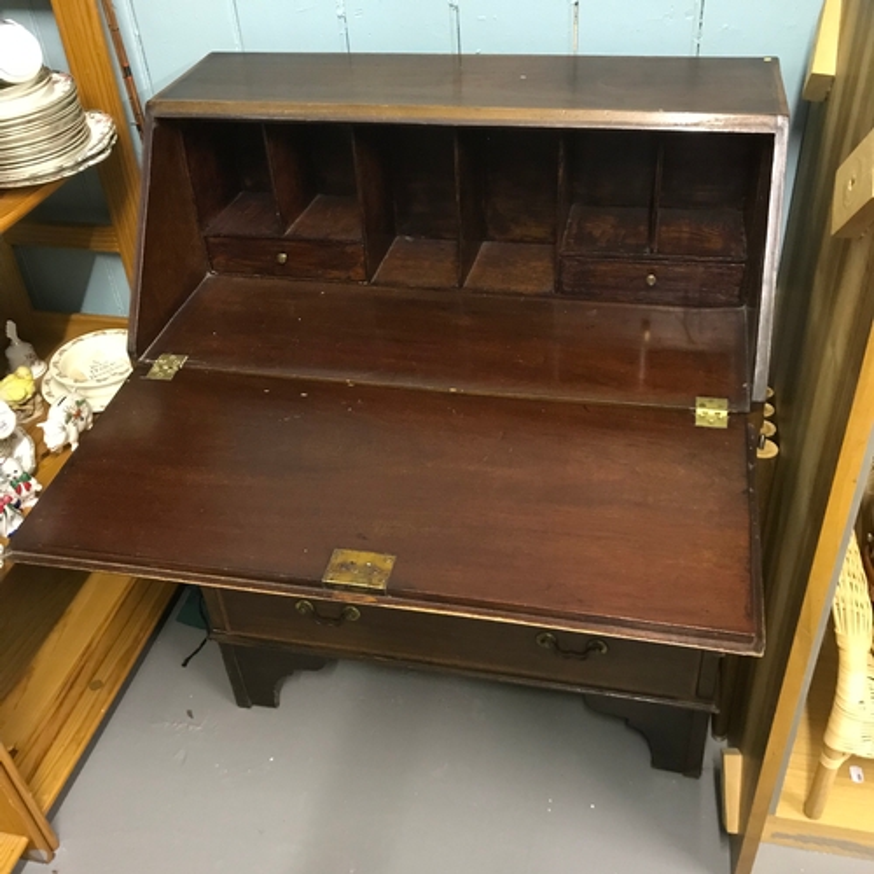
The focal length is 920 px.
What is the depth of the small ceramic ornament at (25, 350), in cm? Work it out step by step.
Edge pixels: (6, 323), (44, 373)
Physical size: about 12.0 cm
Size in the image = sqrt((44 - 6)^2 + (373 - 323)^2) = 63 px
Depth = focal length * physical size / size in the image = 920 * 12.0 / 63 = 175.2 cm
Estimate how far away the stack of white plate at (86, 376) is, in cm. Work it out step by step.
Edge pixels: (46, 370), (132, 370)
Physical size: about 15.7 cm
Size in the image = 132 - 46 = 86 px
Depth = focal length * physical size / size in the image = 920 * 15.7 / 86 = 168.0 cm
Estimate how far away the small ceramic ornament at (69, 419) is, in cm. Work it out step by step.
Edge pixels: (71, 393), (71, 450)
Physical size: about 9.6 cm
Size in the image = 450 - 393 = 57 px
Depth = focal length * physical size / size in the image = 920 * 9.6 / 57 = 154.9 cm
